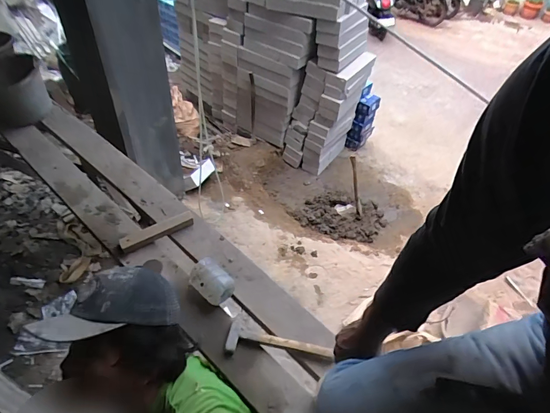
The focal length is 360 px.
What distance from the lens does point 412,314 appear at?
530mm

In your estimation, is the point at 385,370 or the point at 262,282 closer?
the point at 385,370

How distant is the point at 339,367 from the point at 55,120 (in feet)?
4.780

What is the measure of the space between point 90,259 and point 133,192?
1417mm

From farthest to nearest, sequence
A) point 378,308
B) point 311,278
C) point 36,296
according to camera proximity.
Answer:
1. point 311,278
2. point 36,296
3. point 378,308

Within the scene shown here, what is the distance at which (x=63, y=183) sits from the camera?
121.9 centimetres

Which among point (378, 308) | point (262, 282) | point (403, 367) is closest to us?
point (403, 367)

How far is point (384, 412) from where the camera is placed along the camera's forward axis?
1.416ft

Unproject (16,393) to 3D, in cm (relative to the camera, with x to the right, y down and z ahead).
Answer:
(-88.8, 63.9, 123.5)

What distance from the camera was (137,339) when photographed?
641mm

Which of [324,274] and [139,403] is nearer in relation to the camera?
[139,403]

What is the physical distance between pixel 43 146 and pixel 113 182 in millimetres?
335

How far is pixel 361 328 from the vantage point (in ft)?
2.019

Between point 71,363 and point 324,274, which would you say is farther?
point 324,274

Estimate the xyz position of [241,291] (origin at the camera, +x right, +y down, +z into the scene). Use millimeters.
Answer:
(-96, 240, 1015)

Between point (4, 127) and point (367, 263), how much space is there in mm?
2377

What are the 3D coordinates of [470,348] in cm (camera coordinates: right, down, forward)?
(24.3, 17.6, 44.9)

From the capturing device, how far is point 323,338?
913 mm

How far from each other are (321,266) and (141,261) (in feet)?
6.030

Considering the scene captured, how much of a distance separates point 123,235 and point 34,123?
2.343 ft

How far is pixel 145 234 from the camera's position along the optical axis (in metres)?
1.084

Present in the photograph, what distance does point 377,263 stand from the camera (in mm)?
2790

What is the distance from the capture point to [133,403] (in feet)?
2.224
